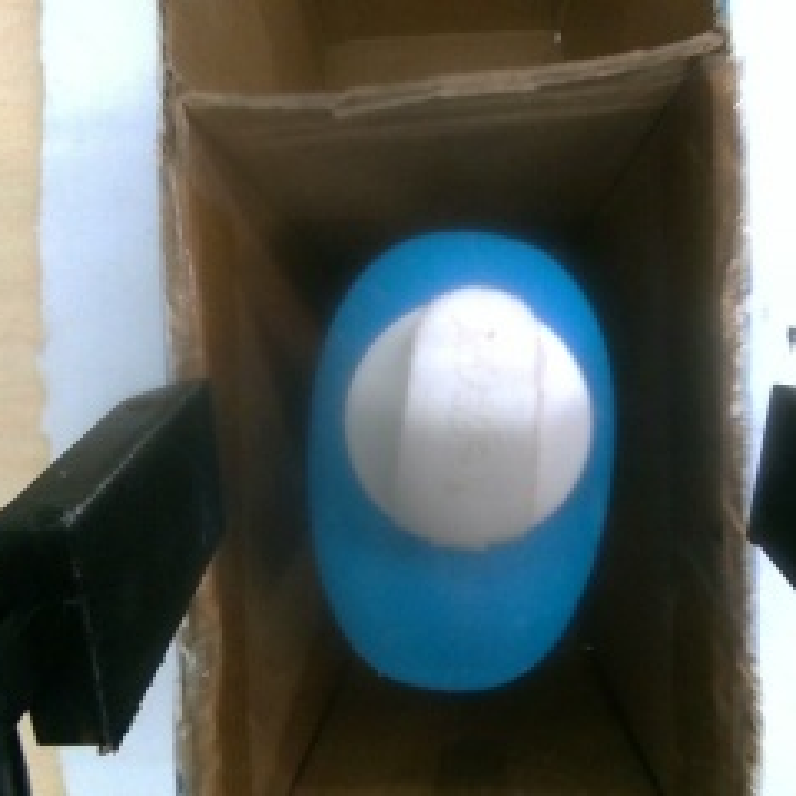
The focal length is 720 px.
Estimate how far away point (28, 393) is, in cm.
31.7
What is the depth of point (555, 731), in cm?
19.5
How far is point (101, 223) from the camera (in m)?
0.304
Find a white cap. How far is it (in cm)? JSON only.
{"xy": [465, 412], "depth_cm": 8.9}
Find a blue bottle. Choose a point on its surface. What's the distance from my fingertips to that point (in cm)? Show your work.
Where the fingertips would meet: pixel (476, 446), depth ≈ 11.4 cm
Blue bottle: pixel (462, 611), depth ≈ 11.6 cm
Ahead = object depth − fingertip depth = 11.6 − 11.4 = 0.2 cm
Right of the fingertips ≈ -0.2 cm
Down from the fingertips ≈ 2.7 cm
Distance = √(ahead² + right² + down²) = √(0.2² + (-0.2)² + 2.7²) = 2.7 cm
